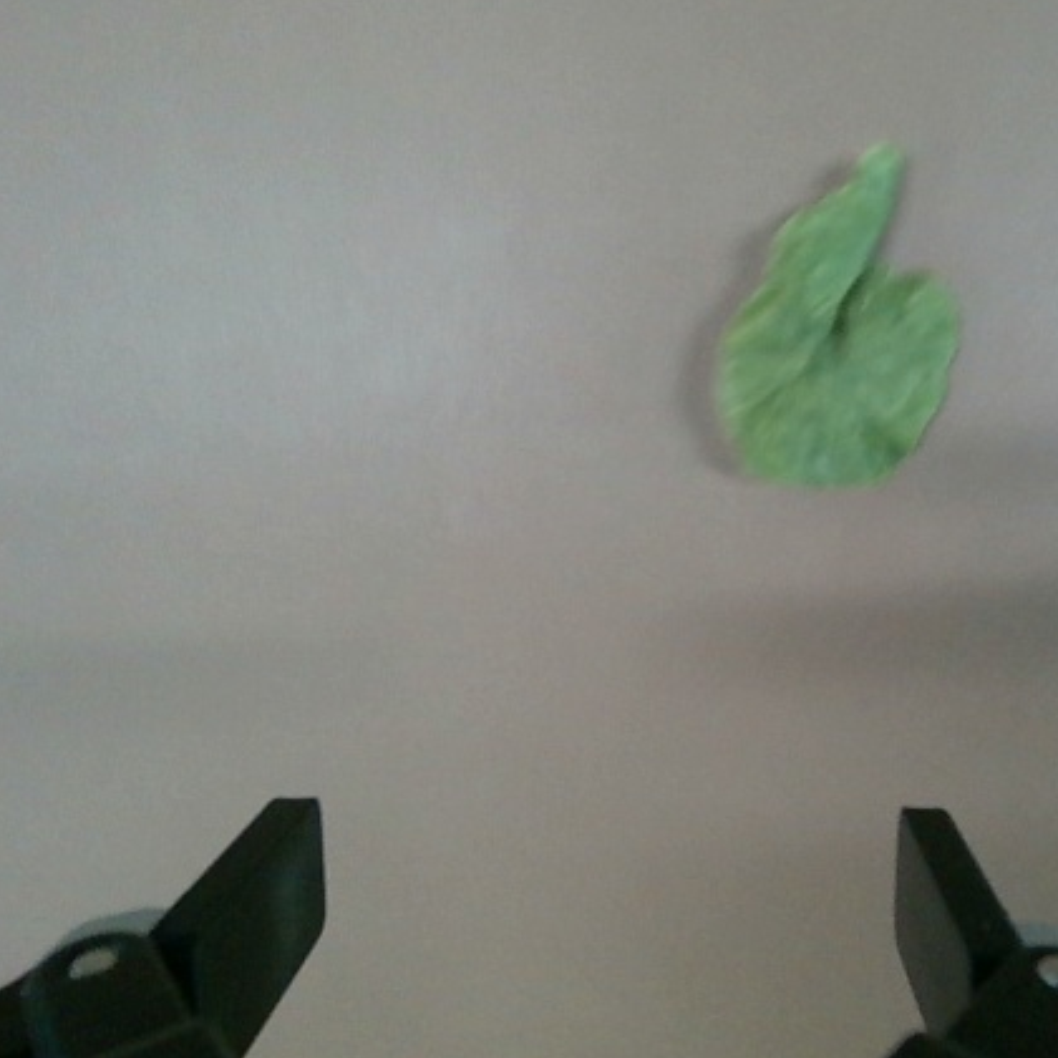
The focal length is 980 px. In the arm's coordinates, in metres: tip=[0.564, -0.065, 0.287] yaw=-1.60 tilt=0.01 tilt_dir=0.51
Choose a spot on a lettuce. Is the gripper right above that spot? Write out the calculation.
Lettuce: pixel (837, 351)
Going straight down, the gripper lands at: (655, 573)
Gap right in the image: about 0.082 m
Gap up in the image: about 0.099 m
Image right, in the arm's axes = (cos(yaw), sin(yaw)) = (cos(-1.60), sin(-1.60)) = (-0.029, -1.000)
Image up, in the arm's axes = (-sin(yaw), cos(yaw)) = (1.000, -0.029)
Move = gap right * image right + gap up * image up = 0.082 * (-0.029, -1.000) + 0.099 * (1.000, -0.029) = (0.097, -0.085) m
New position = tip + move = (0.564, -0.065) + (0.097, -0.085) = (0.661, -0.150) m
Distance to move = sqrt(0.097^2 + (-0.085)^2) = 0.129 m
Lined up (within 0.02 m)? 0.129 >= 0.02, so no
